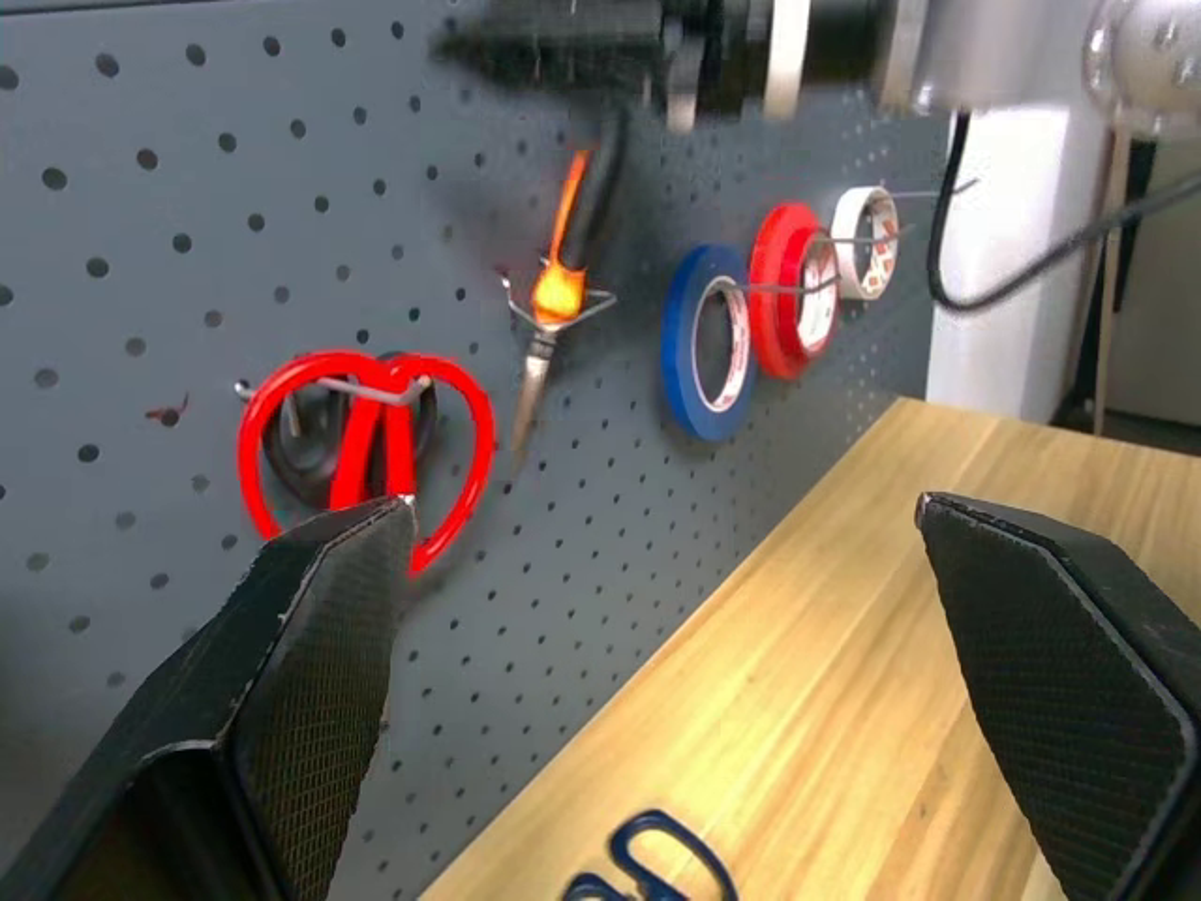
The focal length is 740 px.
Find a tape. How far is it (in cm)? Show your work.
Location: (710, 271)
Endpoints: (708, 246), (708, 440)
Span in pixels = 440 - 246 = 194 px
Physical span ~ 11.1 cm
Depth = focal length * physical span / span in pixels = 740 * 11.1 / 194 = 42.3 cm
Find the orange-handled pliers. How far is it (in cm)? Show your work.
Location: (560, 290)
Endpoints: (536, 283), (587, 292)
Span in pixels = sqrt((587 - 536)**2 + (292 - 283)**2) = 52 px
Physical span ~ 2.2 cm
Depth = focal length * physical span / span in pixels = 740 * 2.2 / 52 = 31.3 cm
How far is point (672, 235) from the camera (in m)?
0.385
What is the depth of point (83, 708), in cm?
23.0
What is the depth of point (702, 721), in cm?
43.2
